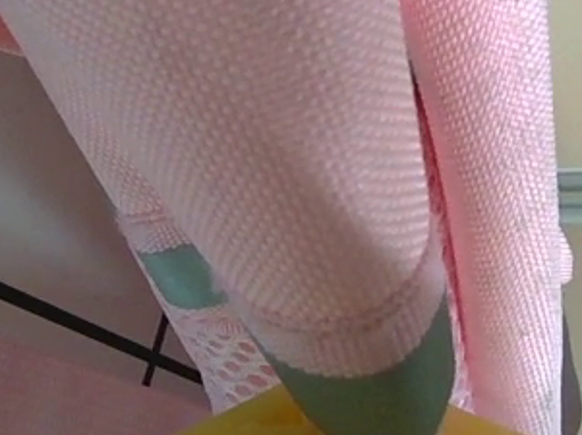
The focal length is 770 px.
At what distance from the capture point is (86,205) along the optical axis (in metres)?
0.22

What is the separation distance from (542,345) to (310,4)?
0.194ft

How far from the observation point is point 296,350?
2.44 inches

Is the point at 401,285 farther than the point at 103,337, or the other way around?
the point at 103,337

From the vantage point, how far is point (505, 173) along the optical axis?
0.08 m

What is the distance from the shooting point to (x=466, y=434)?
0.257 ft

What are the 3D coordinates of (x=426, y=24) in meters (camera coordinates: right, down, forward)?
(0.012, -0.017, 0.067)

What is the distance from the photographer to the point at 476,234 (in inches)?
3.22

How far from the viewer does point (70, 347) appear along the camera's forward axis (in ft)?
0.72

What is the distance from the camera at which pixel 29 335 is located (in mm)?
207

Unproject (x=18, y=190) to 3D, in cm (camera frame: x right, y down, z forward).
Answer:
(-7.1, -0.7, 20.2)

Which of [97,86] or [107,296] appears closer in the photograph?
[97,86]

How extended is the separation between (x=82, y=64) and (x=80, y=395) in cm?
18.4

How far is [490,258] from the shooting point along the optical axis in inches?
3.28

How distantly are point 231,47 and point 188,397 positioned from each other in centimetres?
22.6

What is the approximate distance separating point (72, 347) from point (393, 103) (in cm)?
18.3

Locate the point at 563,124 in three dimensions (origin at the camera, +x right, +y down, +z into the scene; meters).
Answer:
(0.255, -0.087, 0.698)

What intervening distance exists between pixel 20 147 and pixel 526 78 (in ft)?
0.53

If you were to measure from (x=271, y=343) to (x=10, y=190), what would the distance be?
0.15 metres

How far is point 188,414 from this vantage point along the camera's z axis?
0.26 meters
